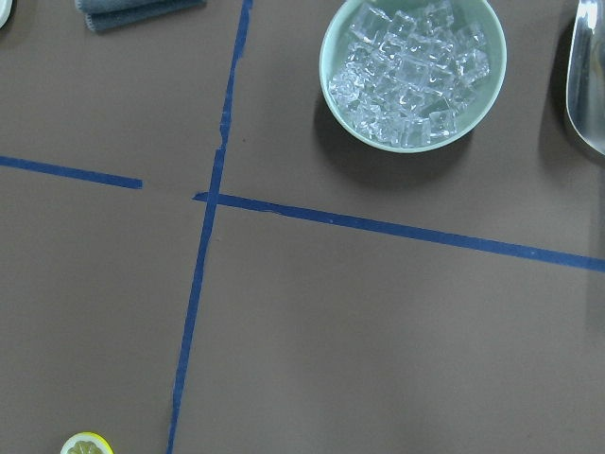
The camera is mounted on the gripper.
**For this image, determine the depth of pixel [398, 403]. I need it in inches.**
15.1 in

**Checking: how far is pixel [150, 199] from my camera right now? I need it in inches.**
16.5 in

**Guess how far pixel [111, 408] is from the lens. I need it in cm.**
42.7 cm

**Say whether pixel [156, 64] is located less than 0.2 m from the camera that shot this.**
No

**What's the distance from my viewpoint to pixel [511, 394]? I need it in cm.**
36.8 cm

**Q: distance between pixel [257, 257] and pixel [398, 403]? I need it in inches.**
7.0 in

